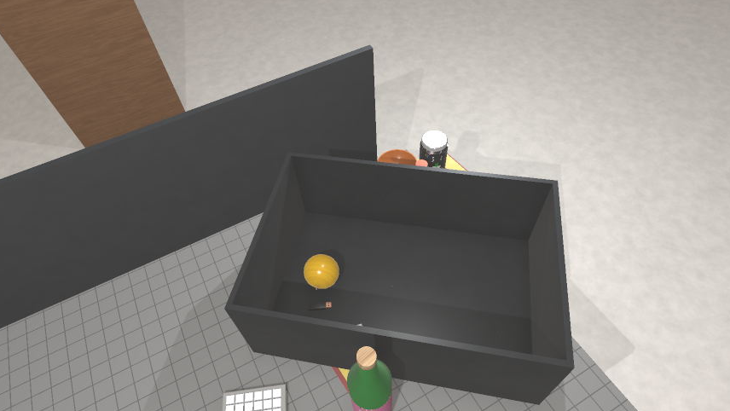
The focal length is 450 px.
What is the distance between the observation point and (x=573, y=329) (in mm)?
1932

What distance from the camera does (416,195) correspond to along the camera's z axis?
107.4 cm

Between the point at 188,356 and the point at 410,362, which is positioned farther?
the point at 188,356

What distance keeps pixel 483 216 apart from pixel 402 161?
12.56 inches

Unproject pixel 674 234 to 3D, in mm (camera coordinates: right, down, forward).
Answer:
(1495, 142, 2196)

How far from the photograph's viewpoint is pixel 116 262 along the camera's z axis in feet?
4.48

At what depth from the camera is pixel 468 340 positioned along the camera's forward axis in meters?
0.98

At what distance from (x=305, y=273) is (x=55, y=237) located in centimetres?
71.5

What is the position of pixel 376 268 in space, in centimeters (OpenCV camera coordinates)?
(2.8, 15.3, 110.0)

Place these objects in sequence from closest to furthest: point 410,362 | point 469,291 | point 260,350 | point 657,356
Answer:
point 410,362, point 260,350, point 469,291, point 657,356

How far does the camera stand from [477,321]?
1.01 meters

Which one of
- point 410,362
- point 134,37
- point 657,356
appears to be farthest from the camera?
point 134,37

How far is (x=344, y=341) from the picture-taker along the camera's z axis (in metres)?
0.83

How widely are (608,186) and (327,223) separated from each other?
6.050 ft

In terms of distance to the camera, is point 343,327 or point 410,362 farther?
point 410,362

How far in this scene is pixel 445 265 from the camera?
3.595ft

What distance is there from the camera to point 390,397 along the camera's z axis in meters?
0.78

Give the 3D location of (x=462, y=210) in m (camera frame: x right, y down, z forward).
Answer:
(0.234, 0.011, 1.084)

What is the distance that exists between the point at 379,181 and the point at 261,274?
34.1 cm

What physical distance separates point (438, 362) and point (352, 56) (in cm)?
85.5

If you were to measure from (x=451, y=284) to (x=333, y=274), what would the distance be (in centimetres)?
28.0

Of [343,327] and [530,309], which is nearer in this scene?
[343,327]

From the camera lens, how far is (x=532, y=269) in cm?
104.6
